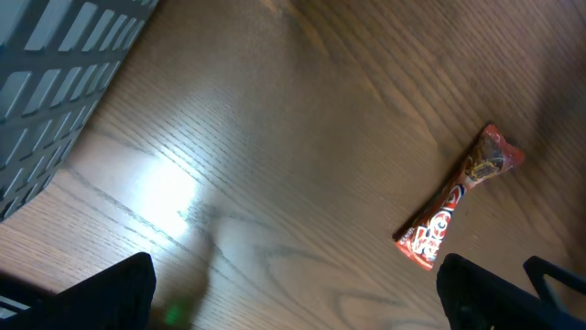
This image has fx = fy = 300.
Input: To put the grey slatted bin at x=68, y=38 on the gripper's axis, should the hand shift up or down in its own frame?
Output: up
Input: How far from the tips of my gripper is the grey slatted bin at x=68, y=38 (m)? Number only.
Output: 0.16
